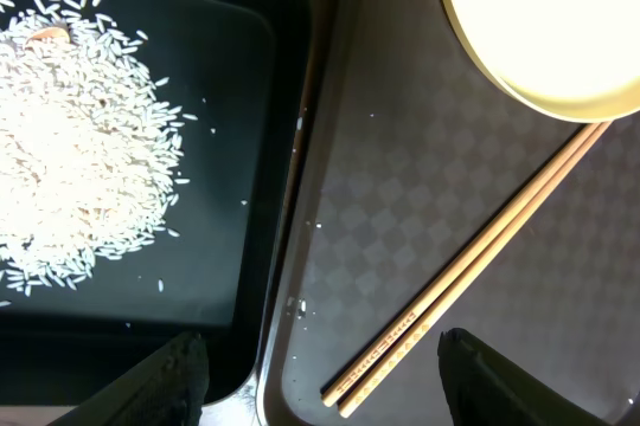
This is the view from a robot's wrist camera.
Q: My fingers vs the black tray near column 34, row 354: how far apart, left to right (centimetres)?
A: left 12.7cm
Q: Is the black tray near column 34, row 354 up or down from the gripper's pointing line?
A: down
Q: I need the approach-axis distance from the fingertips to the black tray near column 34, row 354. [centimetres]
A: approximately 5.4cm
